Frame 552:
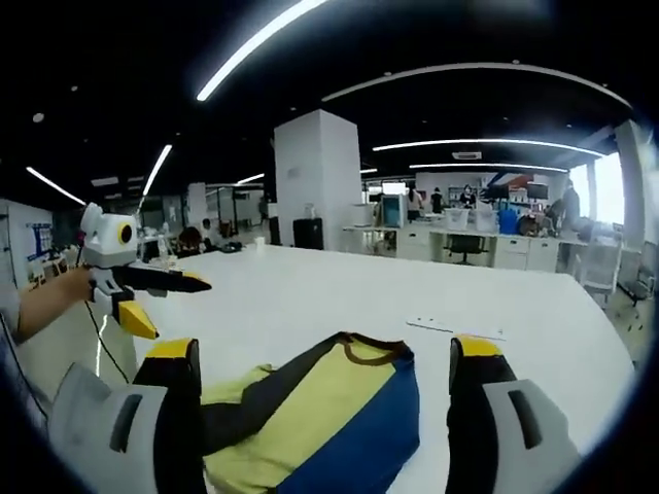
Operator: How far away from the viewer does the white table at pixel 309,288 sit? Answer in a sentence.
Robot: I'd estimate 2.7 feet.
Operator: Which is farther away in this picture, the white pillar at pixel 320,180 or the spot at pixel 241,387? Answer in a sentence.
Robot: It's the white pillar at pixel 320,180.
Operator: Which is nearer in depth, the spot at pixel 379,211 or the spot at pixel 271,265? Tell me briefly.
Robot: Looks like the spot at pixel 271,265.
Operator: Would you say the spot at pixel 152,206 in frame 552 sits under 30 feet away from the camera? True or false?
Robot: true
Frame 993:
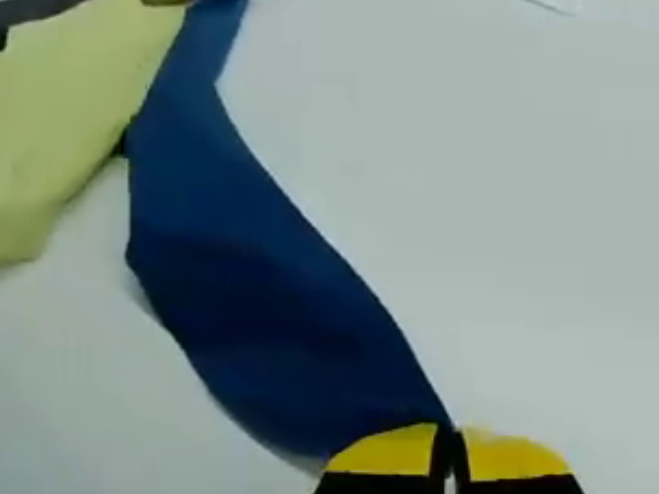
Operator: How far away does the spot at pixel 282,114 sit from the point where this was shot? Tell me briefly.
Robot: Roughly 0.9 feet from the viewpoint.
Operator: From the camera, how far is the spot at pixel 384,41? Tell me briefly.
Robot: Depth: 1.0 feet.
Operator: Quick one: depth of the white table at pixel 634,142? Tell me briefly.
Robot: Estimated at 0.8 feet.
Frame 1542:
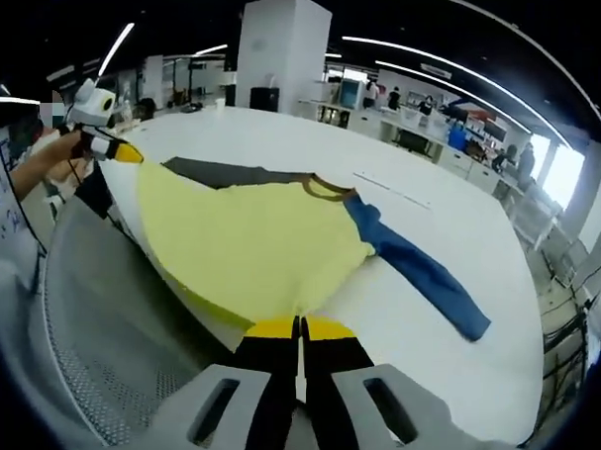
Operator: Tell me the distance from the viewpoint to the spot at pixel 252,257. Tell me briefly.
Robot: 1.0 feet.
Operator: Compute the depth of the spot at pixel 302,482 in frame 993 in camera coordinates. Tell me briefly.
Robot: 0.6 feet, roughly.
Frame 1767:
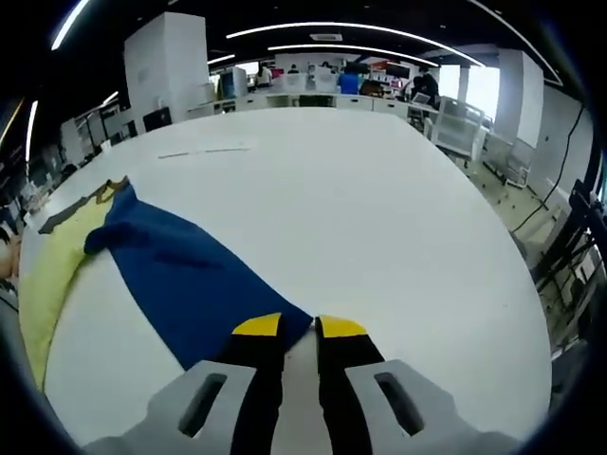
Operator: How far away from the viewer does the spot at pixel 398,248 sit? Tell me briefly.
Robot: Looks like 0.5 feet.
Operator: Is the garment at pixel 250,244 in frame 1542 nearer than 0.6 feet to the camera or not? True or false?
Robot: false
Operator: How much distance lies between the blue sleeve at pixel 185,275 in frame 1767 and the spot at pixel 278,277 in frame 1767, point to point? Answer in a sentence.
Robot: I get 0.3 feet.
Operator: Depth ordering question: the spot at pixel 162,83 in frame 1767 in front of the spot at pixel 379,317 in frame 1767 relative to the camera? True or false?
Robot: false
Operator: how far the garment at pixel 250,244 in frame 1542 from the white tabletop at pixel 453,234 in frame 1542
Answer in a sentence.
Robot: I get 1.7 feet.
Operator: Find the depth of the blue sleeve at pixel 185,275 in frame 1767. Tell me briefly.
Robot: Somewhere near 0.5 feet.
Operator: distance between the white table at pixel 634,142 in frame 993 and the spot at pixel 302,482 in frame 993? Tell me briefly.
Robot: Estimated: 0.9 feet.
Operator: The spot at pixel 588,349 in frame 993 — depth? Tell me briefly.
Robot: 0.6 feet.
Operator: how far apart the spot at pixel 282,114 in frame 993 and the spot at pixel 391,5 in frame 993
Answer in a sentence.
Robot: I'd say 0.5 feet.
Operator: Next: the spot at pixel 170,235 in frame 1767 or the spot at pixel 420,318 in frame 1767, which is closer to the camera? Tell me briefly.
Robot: Should be the spot at pixel 420,318 in frame 1767.
